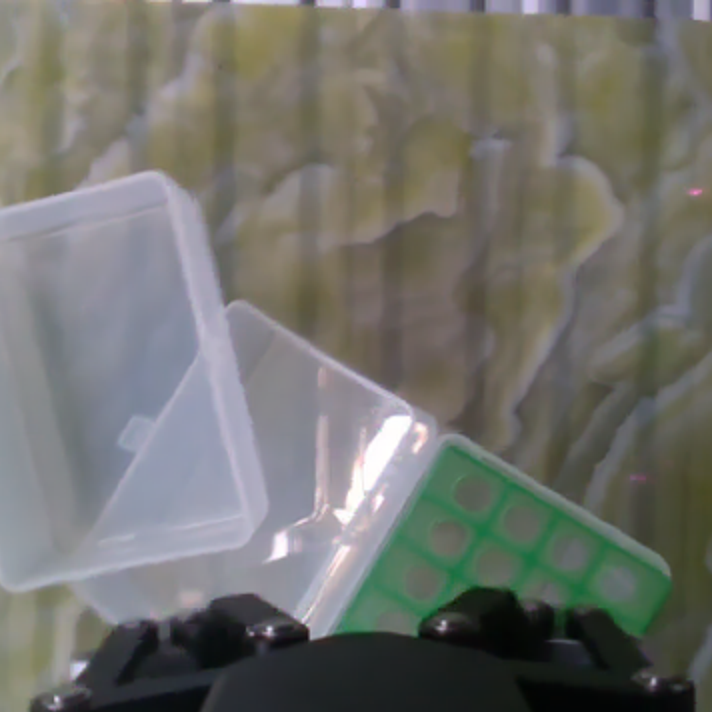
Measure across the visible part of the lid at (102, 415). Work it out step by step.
Physical span: about 13.0 cm
Edges: (51, 199), (138, 565)
Span in pixels = sqrt((138 - 51)^2 + (565 - 199)^2) = 376 px
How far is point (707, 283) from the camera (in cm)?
42.3
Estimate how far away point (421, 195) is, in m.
0.423
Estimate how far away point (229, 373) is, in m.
0.335
